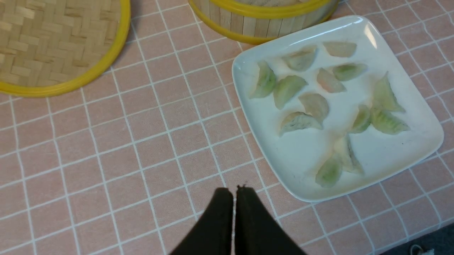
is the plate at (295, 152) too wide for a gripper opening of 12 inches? No
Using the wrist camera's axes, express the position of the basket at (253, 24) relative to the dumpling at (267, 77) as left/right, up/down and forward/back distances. 0.7 inches to the left, then 3.0 inches up, then 0.7 inches forward
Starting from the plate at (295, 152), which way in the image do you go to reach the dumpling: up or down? Up
